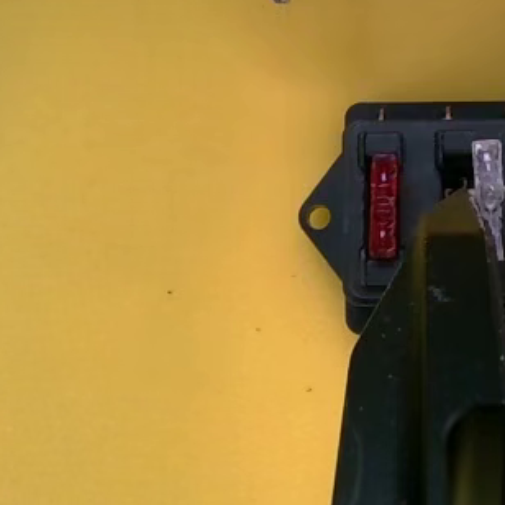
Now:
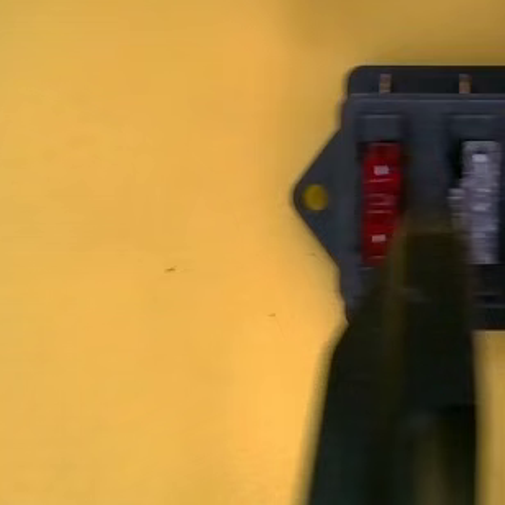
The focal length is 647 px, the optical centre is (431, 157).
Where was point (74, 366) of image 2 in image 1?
[93, 383]
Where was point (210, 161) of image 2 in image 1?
[215, 192]
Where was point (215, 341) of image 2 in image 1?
[222, 354]
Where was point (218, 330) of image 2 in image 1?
[225, 344]
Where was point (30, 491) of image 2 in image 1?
[52, 501]
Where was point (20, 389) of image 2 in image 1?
[42, 406]
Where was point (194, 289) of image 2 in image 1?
[202, 307]
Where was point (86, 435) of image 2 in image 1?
[104, 446]
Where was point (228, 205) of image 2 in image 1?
[232, 231]
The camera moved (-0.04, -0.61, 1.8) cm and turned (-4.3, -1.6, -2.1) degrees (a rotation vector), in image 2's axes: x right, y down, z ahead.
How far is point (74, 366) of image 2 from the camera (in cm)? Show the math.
In image 1: (93, 383)
Lens distortion: small
Without the rotation = (93, 383) rotated by (4.3, 1.6, 2.1) degrees = (116, 315)
Disparity in y = 315 - 366 = -51 px
Pixels from centre = 315 - 157 = 158 px
Depth = (focal length * move down - pixels from centre * move ahead) / disparity = (647 * (-0.61) - 158 * 1.8) / (-51) = (-394.67 - 284.4) / (-51) = -679.07 / (-51) = 13.3 cm
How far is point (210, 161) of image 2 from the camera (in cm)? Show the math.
In image 1: (215, 192)
Lens distortion: small
Without the rotation = (215, 192) rotated by (4.3, 1.6, 2.1) degrees = (235, 136)
Disparity in x = 235 - 210 = 25 px
Pixels from centre = 235 - 431 = -196 px
Depth = (focal length * move right - pixels from centre * move ahead) / disparity = (647 * (-0.04) - (-196) * 1.8) / 25 = (-25.88 - (-352.8)) / 25 = 326.92 / 25 = 13.1 cm
